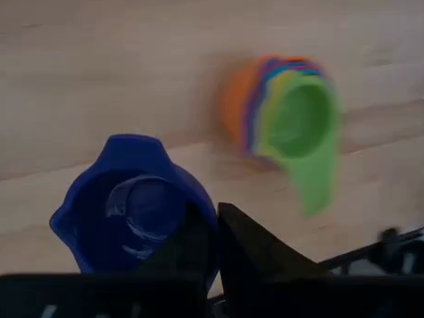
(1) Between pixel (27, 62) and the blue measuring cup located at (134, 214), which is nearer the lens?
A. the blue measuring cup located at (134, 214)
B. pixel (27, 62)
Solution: A
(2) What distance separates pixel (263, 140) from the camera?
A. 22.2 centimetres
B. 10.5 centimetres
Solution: A
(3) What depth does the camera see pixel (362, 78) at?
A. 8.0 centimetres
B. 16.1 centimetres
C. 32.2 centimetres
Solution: C
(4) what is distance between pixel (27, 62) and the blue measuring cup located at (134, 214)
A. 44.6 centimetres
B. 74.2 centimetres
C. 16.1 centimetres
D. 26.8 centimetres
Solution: C
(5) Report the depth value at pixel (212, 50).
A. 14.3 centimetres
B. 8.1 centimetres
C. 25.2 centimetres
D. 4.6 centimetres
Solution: C
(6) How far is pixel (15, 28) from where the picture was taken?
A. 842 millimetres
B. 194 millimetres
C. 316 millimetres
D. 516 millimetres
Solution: B
